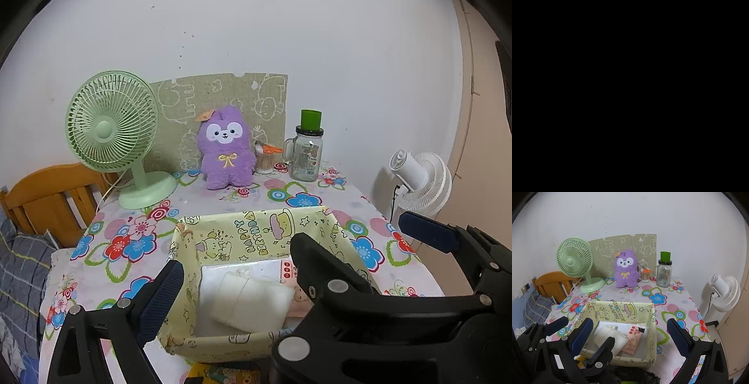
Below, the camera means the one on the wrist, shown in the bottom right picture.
Query: The fuzzy purple plush near (626, 268) width?
Result: 0.124m
Query: Next, the distance between the floral worktop near (675, 298) and the fuzzy purple plush near (626, 268).
Result: 0.289m
Query: What's the z-distance of the fuzzy purple plush near (626, 268) from the camera?
Result: 0.469m
